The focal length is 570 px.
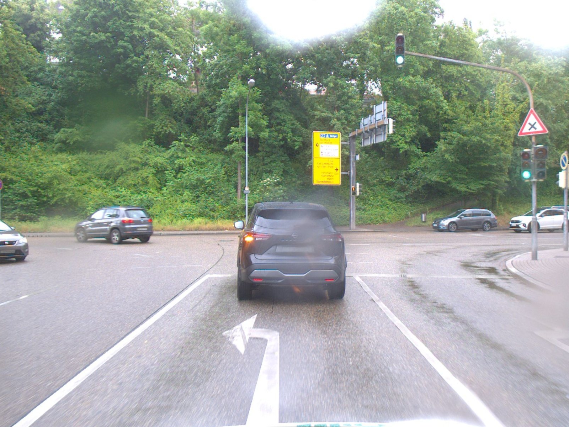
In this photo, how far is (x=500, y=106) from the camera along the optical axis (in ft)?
148

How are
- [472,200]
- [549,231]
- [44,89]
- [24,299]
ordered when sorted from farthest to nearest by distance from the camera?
[44,89] > [472,200] > [549,231] > [24,299]

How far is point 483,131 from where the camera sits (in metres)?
42.7

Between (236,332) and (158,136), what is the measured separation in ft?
155

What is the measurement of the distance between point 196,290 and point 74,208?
33.2m

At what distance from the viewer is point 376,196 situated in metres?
47.3

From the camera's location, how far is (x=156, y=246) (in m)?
25.5

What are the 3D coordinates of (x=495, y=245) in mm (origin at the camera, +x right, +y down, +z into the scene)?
(9477, 1378, 25315)

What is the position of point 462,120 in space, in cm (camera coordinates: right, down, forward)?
(1461, -730, 4647)

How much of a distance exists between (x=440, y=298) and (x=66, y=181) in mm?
36357

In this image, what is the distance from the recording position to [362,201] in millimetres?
46416

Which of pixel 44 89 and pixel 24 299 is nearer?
pixel 24 299

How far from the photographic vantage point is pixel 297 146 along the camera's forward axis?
4487 cm

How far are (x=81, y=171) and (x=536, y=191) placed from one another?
38.6 metres

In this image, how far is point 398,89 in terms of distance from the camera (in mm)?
49851

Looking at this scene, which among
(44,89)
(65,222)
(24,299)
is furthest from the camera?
(44,89)

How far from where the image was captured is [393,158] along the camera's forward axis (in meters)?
50.8

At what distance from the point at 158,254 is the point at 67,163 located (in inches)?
1123

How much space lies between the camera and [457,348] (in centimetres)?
641

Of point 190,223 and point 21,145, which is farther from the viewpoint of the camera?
point 21,145

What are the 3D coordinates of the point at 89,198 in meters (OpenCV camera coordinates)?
(-14.07, -1.06, 42.27)

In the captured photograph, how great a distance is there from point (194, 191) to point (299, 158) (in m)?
9.90
